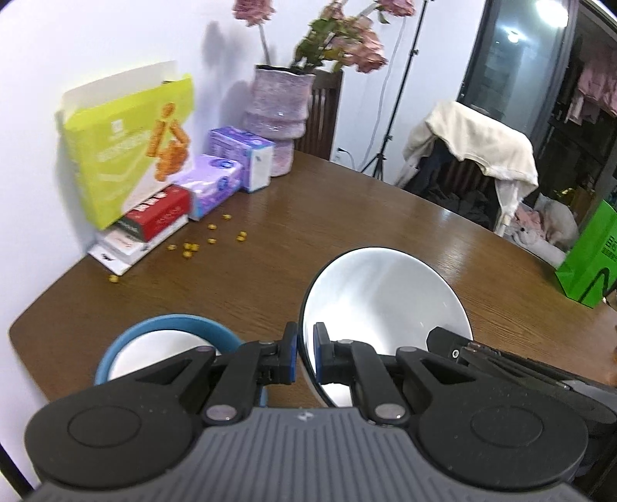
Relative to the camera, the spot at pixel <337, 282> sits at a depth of 7.2 inches.
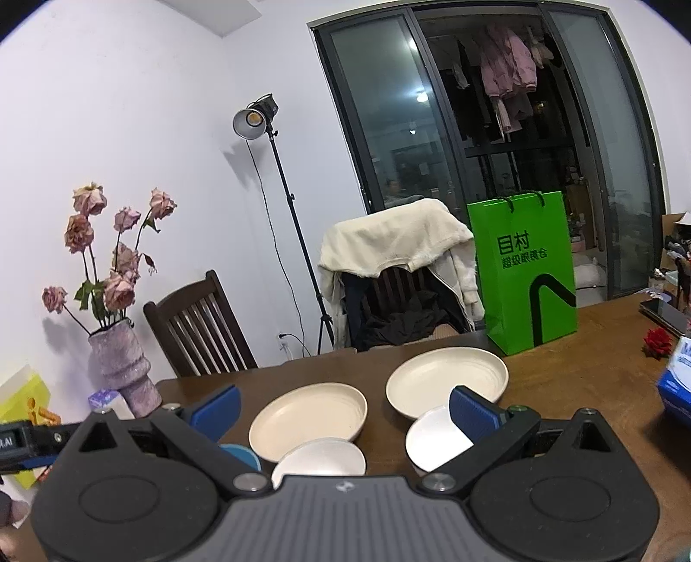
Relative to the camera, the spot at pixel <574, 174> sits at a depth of 111.5 inches.
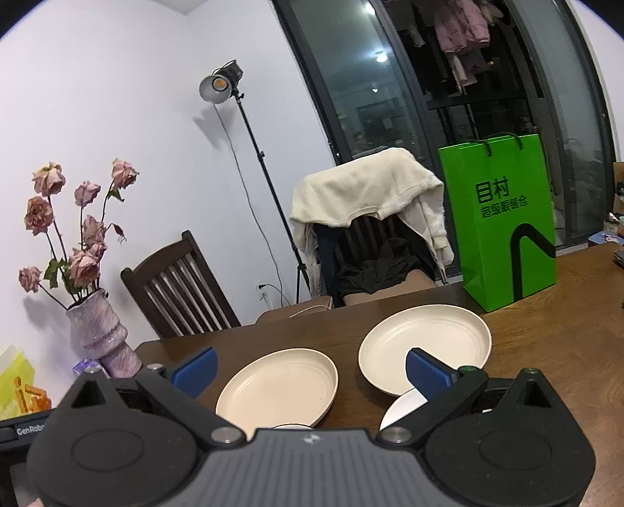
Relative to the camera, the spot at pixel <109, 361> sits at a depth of 23.5 inches.
